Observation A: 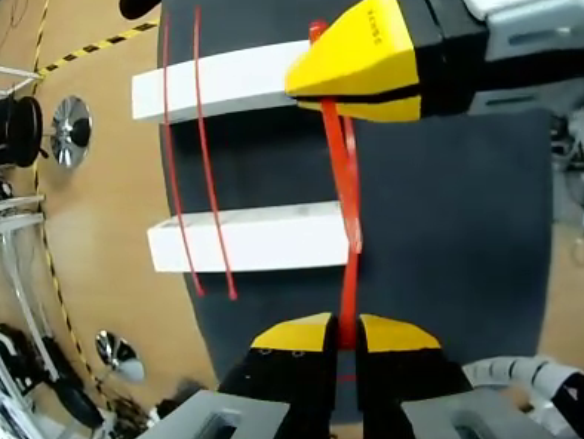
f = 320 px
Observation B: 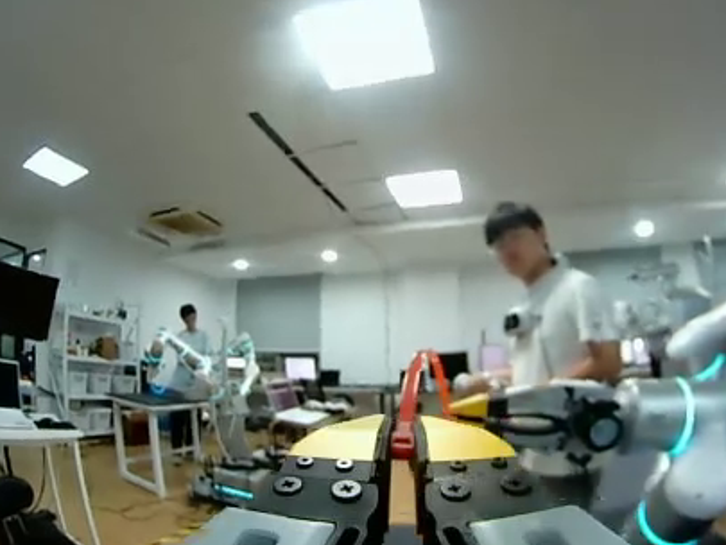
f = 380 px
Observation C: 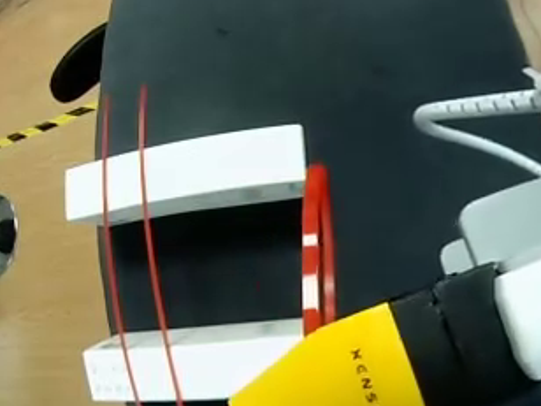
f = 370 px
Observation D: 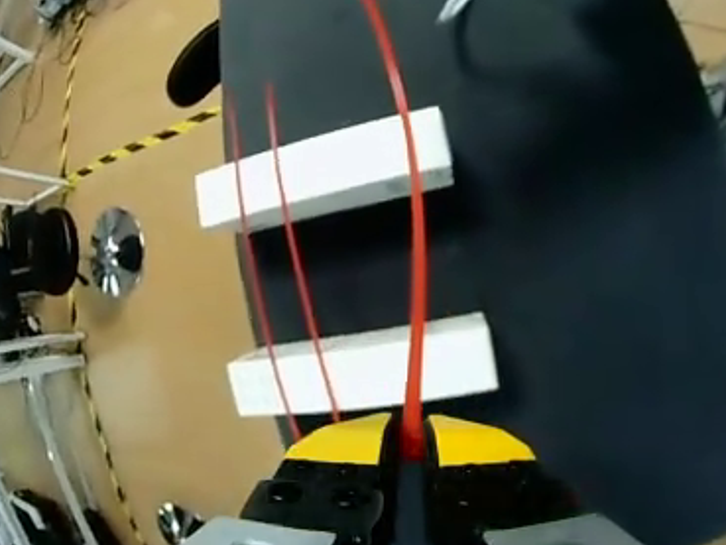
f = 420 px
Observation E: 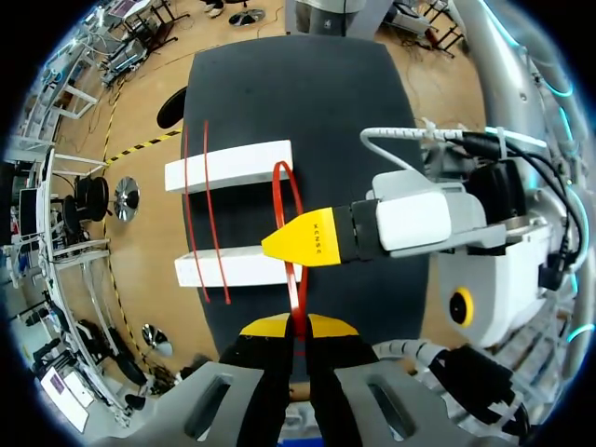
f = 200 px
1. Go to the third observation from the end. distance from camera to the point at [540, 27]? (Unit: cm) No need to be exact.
133 cm
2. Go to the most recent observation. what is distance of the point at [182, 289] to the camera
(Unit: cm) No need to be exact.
125 cm
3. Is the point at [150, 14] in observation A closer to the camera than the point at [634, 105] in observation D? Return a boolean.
False
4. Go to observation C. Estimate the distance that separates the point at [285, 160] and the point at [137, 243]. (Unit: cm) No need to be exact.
25 cm
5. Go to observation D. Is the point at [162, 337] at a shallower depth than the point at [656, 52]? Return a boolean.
False
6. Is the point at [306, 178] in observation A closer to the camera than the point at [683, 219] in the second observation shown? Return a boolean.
True
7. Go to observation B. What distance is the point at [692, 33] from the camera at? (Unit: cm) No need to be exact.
114 cm
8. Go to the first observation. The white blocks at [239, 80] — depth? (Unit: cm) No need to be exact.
35 cm
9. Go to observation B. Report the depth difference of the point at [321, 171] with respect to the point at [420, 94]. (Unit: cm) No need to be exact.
97 cm
